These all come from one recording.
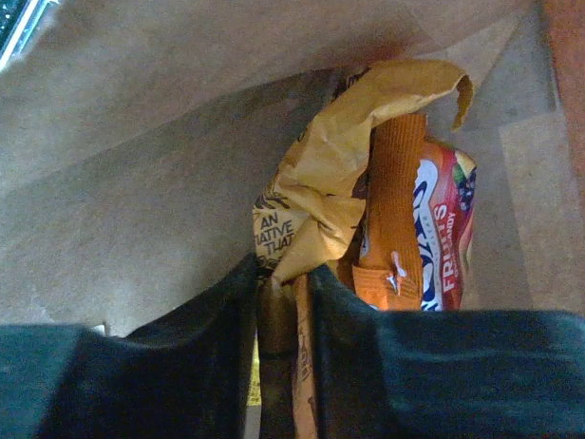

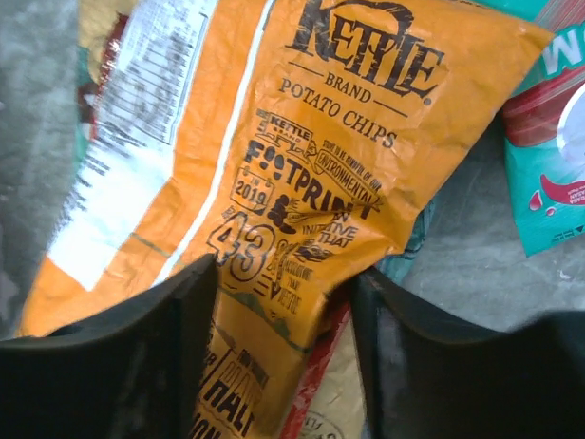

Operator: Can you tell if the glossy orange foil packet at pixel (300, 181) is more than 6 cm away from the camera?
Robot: Yes.
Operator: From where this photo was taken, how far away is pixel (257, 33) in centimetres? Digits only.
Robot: 13.7
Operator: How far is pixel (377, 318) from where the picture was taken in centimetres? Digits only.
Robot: 9.3
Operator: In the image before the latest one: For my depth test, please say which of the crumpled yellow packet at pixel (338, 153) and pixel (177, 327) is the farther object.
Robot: crumpled yellow packet at pixel (338, 153)
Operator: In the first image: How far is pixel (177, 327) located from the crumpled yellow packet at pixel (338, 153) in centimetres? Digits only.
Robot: 7.2
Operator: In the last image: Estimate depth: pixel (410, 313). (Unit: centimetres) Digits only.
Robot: 8.0
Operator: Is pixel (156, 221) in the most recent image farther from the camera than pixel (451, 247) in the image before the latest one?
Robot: No.
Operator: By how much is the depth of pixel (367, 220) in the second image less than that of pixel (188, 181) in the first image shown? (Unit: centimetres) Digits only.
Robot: 7.5
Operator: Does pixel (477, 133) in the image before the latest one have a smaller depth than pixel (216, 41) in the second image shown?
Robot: No.
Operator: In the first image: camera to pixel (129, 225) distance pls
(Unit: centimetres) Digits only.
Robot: 18.5
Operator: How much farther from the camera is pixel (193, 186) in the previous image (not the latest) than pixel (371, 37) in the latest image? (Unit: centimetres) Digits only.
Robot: 8.3
